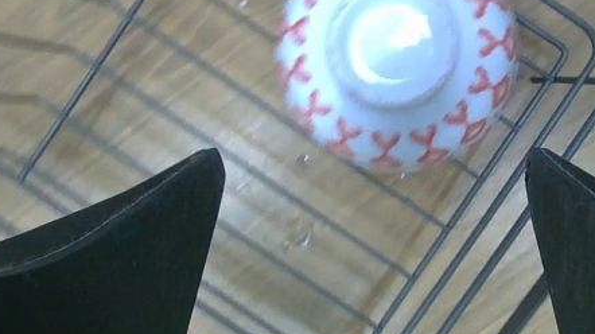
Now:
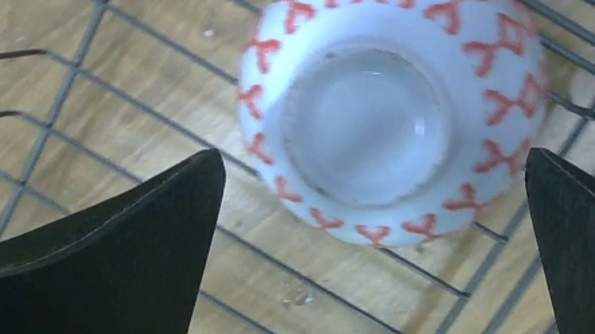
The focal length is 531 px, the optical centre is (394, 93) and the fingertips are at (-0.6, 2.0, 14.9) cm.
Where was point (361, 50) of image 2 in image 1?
out of view
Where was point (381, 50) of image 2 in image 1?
out of view
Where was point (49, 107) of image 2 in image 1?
[101, 49]
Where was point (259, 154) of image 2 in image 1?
[298, 74]
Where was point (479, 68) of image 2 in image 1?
[476, 11]
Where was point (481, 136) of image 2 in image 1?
[475, 63]
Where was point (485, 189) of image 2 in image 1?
[475, 109]
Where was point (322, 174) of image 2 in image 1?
[355, 78]
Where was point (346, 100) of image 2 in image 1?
[380, 22]
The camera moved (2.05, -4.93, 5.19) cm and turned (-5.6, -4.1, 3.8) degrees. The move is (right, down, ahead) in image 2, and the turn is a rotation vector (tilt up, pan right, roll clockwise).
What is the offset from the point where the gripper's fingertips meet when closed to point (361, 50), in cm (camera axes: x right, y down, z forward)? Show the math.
Same point in image 1: out of view, so can't triangulate
Depth ≈ 14.6 cm
Right of the camera = (x - centre x) * depth / focal length = (361 - 394) * 14.6 / 531 = -0.9 cm
Down from the camera = (y - centre y) * depth / focal length = (50 - 93) * 14.6 / 531 = -1.2 cm
Offset = (right, down, depth) - fingertips = (-0.9, -1.2, 14.6) - (-0.6, 2.0, 14.9) = (-0.3, -3.2, -0.3) cm
Would closing now pinch that exact spot? no
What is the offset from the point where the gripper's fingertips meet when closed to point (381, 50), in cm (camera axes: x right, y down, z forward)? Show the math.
Same point in image 1: out of view, so can't triangulate
Depth ≈ 14.6 cm
Right of the camera = (x - centre x) * depth / focal length = (381 - 394) * 14.6 / 531 = -0.4 cm
Down from the camera = (y - centre y) * depth / focal length = (50 - 93) * 14.6 / 531 = -1.2 cm
Offset = (right, down, depth) - fingertips = (-0.4, -1.2, 14.6) - (-0.6, 2.0, 14.9) = (0.2, -3.2, -0.3) cm
Would closing now pinch that exact spot? no
